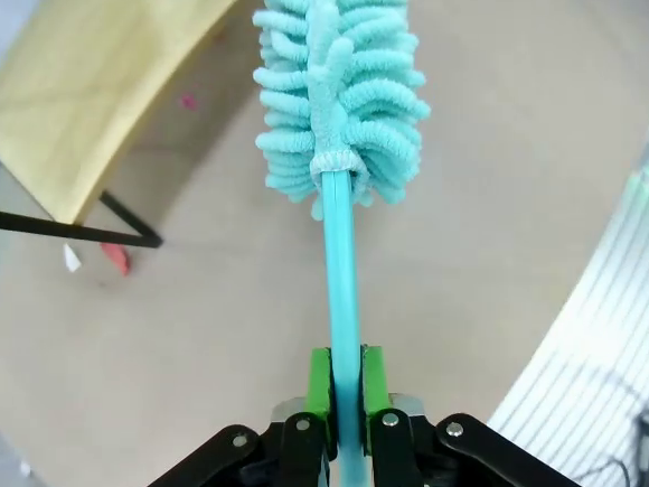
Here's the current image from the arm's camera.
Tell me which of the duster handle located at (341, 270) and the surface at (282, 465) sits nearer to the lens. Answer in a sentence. Of the duster handle located at (341, 270) and the surface at (282, 465), the lower depth value goes to the surface at (282, 465).
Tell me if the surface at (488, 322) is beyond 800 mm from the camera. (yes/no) No.
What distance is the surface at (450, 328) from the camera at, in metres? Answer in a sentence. Measured from the camera, the surface at (450, 328) is 0.394 m away.
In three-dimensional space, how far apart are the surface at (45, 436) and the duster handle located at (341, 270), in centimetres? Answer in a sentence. The straight-line distance between the surface at (45, 436) and the duster handle located at (341, 270) is 52.8 cm.
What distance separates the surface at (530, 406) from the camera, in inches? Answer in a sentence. The camera sees the surface at (530, 406) at a depth of 20.3 in.
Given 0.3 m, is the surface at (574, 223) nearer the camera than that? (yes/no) No.
